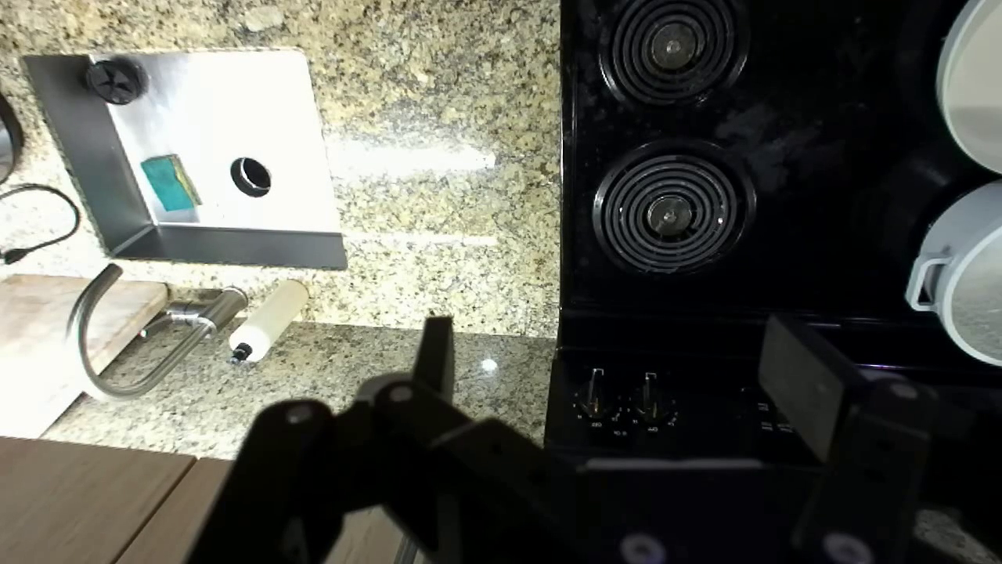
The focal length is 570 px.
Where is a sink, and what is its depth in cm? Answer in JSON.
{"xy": [226, 140], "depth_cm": 94.5}
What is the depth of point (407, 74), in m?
0.82
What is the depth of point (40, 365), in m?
0.93
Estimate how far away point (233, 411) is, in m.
0.90
